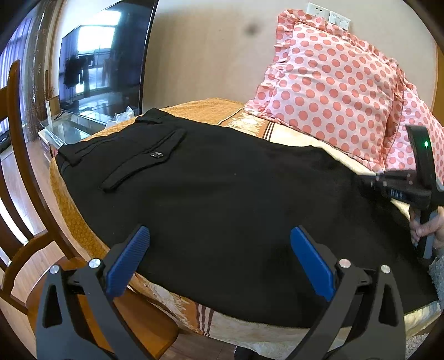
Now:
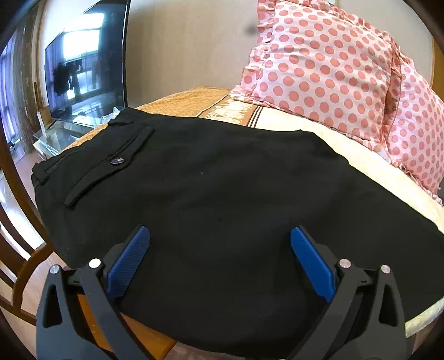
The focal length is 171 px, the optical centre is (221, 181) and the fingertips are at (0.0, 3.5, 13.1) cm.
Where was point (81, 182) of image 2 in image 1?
[122, 168]
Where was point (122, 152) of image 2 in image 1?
[158, 147]
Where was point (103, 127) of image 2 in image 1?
[128, 123]
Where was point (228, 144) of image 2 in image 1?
[253, 153]
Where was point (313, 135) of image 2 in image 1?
[322, 150]
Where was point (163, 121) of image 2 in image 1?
[192, 125]
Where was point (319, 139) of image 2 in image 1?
[327, 154]
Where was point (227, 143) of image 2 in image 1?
[252, 151]
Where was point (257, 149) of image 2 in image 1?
[274, 160]
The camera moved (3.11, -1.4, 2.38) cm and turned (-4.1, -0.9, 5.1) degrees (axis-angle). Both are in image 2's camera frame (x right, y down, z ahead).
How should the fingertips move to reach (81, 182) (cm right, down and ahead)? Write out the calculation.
In image 1: (122, 168)
Lens distortion: too large to triangulate
Estimated depth ≈ 10.9 cm
Right of the camera ≈ -11.9 cm
Down from the camera ≈ 0.1 cm
From the fingertips = (right, down, depth) - fingertips = (-11.9, 0.1, 10.9) - (0.0, 3.5, 13.1) = (-11.9, -3.4, -2.2) cm
Would the fingertips close on that exact spot? no
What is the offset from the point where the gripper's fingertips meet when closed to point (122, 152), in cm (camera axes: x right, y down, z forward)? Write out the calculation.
In image 1: (158, 147)
Lens distortion: too large to triangulate
Estimated depth ≈ 15.0 cm
Right of the camera ≈ -9.9 cm
Down from the camera ≈ -3.0 cm
From the fingertips = (right, down, depth) - fingertips = (-9.9, -3.0, 15.0) - (0.0, 3.5, 13.1) = (-9.9, -6.5, 1.9) cm
Would the fingertips close on that exact spot? no
